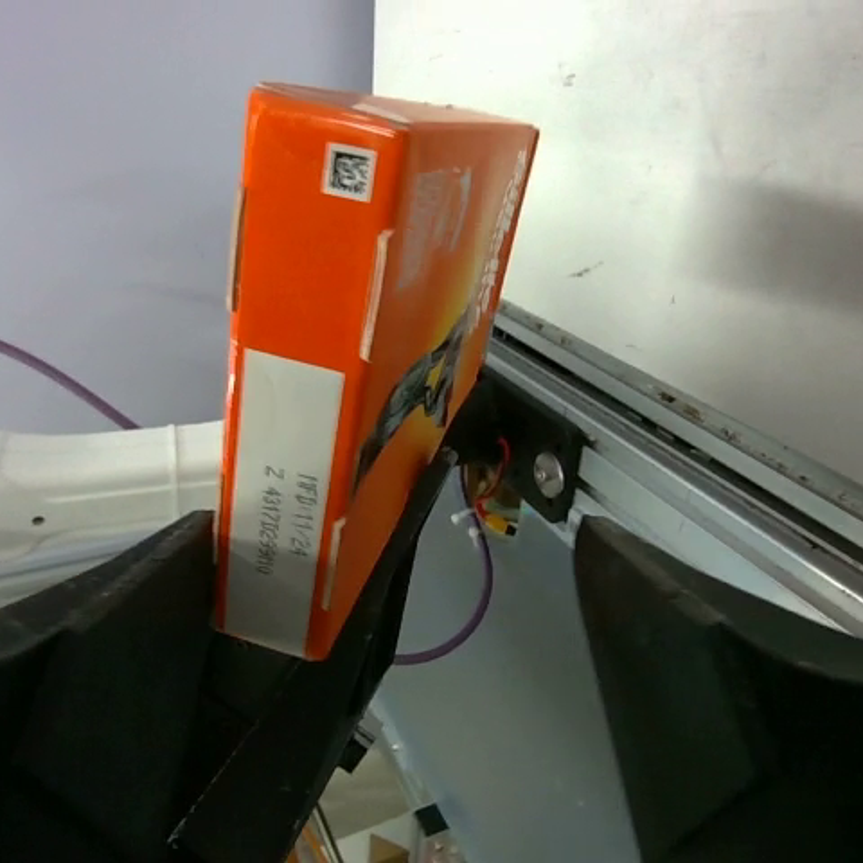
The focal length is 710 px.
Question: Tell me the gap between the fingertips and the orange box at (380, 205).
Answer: 2.9 in

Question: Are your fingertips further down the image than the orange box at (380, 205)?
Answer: yes

